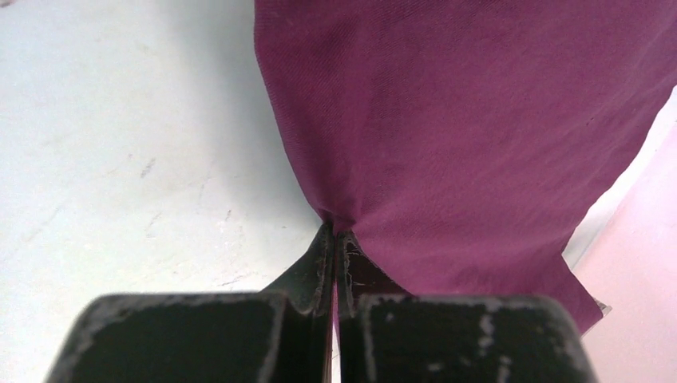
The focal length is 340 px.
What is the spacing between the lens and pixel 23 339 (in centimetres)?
10.2

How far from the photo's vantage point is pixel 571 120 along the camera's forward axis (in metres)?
0.191

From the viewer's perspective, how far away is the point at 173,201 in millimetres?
100

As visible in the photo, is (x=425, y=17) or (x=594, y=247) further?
(x=594, y=247)

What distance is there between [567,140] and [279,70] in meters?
0.189

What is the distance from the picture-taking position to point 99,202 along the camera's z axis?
0.292 ft

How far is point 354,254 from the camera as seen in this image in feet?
0.354

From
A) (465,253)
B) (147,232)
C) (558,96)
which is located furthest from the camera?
(465,253)

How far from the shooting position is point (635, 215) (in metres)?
0.408

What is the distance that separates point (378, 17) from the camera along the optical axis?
10.0 cm

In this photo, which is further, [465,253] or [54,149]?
[465,253]

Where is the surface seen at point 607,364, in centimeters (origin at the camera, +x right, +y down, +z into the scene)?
(45.4, 29.1, 57.6)

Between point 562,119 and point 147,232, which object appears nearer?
point 147,232

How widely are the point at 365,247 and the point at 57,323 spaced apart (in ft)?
0.363

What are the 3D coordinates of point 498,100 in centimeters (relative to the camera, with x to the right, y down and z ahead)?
(7.0, -4.1, 15.0)

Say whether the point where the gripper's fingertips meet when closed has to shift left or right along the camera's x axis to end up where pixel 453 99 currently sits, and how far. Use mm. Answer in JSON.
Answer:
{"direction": "right", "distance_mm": 47}

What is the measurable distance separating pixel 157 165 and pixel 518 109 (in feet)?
0.502

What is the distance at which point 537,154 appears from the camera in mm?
193

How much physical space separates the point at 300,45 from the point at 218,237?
6.8 cm

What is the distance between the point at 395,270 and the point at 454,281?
71 mm

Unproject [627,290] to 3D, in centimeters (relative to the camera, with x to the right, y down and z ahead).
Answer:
(39.9, 13.6, 47.0)

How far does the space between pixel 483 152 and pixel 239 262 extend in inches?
4.81

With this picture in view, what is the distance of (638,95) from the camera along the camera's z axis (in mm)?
228

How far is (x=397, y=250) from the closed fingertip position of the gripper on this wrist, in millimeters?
37

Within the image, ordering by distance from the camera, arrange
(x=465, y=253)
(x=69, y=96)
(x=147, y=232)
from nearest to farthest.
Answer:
(x=69, y=96)
(x=147, y=232)
(x=465, y=253)

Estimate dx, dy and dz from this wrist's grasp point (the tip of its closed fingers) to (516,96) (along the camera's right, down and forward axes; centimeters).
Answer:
(8.2, -6.2, 0.5)

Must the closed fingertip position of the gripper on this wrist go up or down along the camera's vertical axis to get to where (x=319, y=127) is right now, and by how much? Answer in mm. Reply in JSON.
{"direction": "up", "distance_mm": 39}
